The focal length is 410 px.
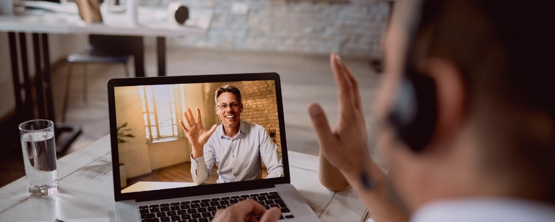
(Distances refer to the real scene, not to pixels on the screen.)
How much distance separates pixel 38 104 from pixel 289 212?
6.90 feet

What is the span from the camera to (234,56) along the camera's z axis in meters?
4.82

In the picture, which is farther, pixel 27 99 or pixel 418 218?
pixel 27 99

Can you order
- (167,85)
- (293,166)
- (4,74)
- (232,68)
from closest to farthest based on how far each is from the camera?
(167,85) → (293,166) → (4,74) → (232,68)

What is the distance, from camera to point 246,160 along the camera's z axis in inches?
37.6

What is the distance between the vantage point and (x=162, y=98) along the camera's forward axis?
3.09ft

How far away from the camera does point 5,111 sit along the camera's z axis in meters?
2.89

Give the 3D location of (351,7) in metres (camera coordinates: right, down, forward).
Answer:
(0.88, -1.22, 4.81)

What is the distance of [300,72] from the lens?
4375 millimetres

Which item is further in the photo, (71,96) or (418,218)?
(71,96)

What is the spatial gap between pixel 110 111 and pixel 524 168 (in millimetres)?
824

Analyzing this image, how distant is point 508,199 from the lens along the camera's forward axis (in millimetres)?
278

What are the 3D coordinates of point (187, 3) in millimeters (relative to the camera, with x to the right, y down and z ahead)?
(-1075, -1280, 4855)

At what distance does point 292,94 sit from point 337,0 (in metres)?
1.67

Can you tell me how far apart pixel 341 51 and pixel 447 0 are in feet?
15.8

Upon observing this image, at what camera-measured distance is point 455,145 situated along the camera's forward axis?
11.4 inches

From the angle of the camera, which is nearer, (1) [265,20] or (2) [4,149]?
(2) [4,149]

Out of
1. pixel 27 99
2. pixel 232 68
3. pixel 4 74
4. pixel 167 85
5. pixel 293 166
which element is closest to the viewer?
pixel 167 85

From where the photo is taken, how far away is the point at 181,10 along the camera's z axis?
228cm

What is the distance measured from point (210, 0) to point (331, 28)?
1497mm

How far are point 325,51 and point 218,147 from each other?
425 cm

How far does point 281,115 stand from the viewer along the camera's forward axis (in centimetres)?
100

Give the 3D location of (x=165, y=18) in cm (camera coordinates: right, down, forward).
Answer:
(-68, -56, 247)
